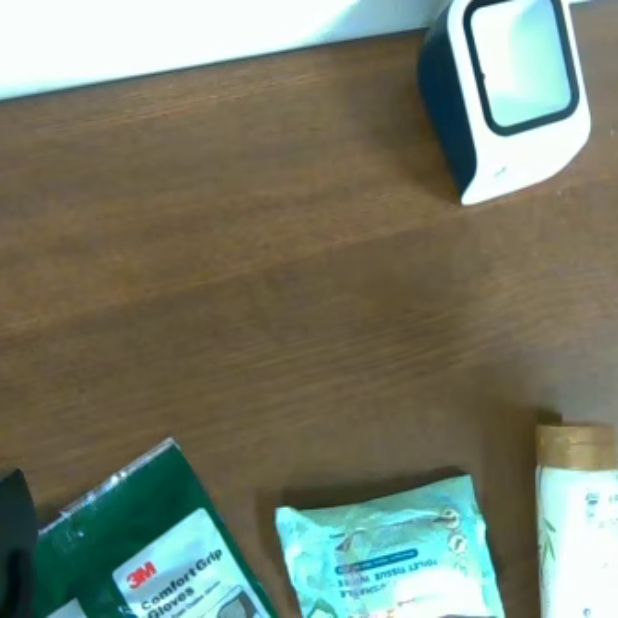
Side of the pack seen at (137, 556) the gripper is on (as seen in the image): right
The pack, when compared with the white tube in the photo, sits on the left.
